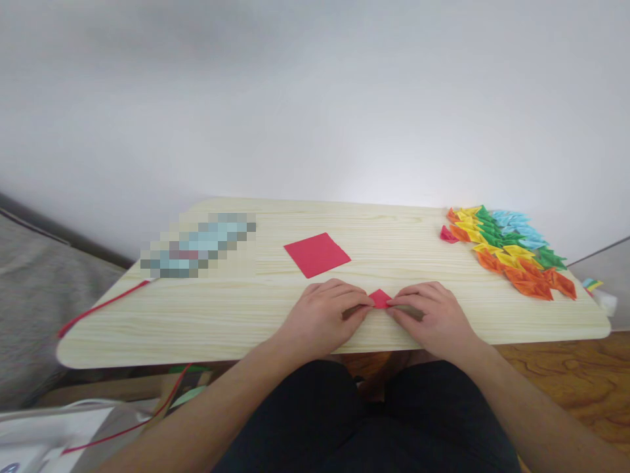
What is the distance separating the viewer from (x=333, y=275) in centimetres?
37.0

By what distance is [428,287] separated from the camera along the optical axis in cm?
27.4

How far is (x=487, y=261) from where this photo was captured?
32.7 centimetres

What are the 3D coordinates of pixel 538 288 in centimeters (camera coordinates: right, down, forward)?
(39.5, 12.9, 26.6)

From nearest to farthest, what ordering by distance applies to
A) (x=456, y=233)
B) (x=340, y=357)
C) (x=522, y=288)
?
(x=522, y=288)
(x=456, y=233)
(x=340, y=357)

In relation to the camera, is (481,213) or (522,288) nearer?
(522,288)

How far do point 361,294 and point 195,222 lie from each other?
1.104ft

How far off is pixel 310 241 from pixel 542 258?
48.9cm

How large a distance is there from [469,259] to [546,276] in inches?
5.97

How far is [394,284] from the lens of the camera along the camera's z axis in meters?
0.334

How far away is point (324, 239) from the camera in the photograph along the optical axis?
0.432 meters

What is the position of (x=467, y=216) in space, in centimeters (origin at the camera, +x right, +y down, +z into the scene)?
(35.7, -6.7, 41.7)

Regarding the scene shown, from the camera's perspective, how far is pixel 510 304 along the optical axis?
10.49 inches

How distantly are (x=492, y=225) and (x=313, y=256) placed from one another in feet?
1.354

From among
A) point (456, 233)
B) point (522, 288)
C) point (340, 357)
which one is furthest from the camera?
point (340, 357)

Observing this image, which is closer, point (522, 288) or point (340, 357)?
point (522, 288)

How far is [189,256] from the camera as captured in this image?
45.2cm

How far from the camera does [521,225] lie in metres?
0.377

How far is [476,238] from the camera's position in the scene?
1.206ft

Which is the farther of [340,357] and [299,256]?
[340,357]

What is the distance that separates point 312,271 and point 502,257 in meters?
0.379

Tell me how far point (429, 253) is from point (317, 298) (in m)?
0.245

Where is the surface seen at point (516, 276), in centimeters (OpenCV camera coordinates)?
(37.6, 10.6, 29.7)
